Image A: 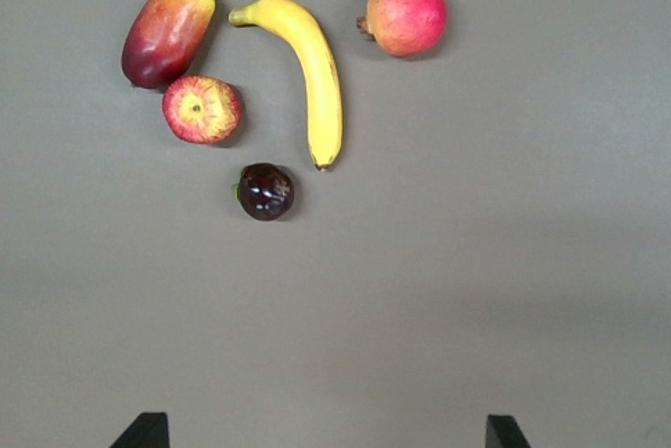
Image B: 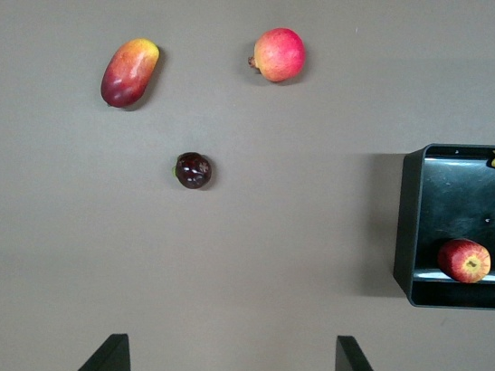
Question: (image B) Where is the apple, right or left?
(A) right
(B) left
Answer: A

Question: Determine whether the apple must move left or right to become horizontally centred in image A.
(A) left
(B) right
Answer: B

